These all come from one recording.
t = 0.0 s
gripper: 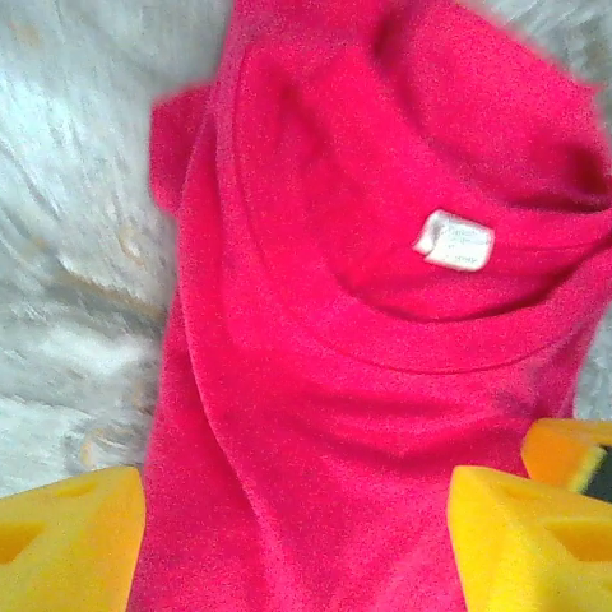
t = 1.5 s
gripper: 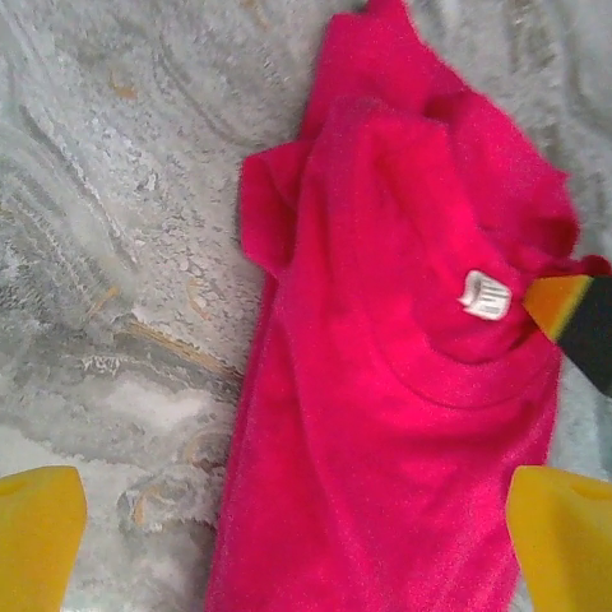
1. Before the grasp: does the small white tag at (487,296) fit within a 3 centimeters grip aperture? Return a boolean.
true
